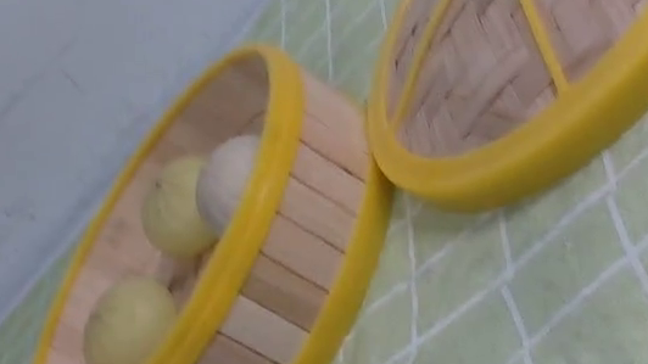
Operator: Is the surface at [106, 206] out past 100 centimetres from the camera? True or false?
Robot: false
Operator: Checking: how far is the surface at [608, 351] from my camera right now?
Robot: 32.7 centimetres
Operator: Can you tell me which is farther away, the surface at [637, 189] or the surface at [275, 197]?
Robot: the surface at [275, 197]
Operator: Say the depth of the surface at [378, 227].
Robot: 47.8 centimetres
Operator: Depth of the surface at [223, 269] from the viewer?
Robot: 44.6 centimetres
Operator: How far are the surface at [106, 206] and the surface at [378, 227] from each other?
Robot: 22.2 centimetres
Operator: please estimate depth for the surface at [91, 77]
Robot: 86.7 centimetres
